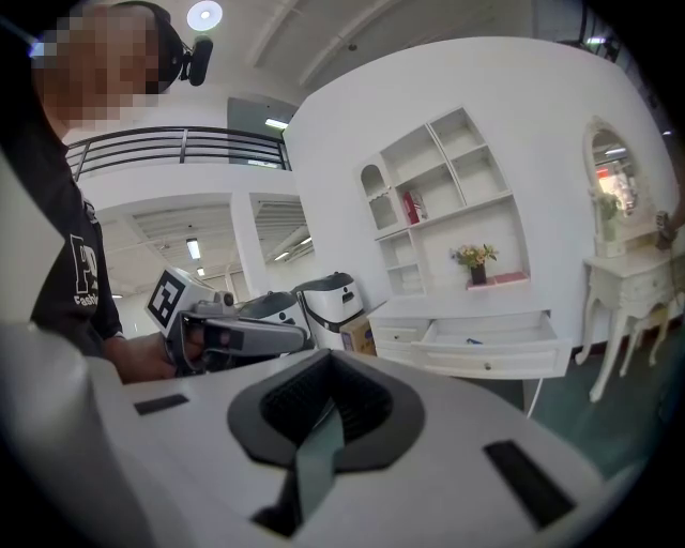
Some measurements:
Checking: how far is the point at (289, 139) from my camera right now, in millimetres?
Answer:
Roughly 2143 millimetres.
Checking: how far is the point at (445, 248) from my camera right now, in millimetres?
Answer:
Roughly 1128 millimetres.
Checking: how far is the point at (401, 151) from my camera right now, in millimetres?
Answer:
Roughly 1084 millimetres.
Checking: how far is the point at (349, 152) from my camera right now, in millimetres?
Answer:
Roughly 1499 millimetres.
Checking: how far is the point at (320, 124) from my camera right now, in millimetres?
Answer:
Roughly 1653 millimetres.
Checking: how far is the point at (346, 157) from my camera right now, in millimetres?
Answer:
Roughly 1542 millimetres.
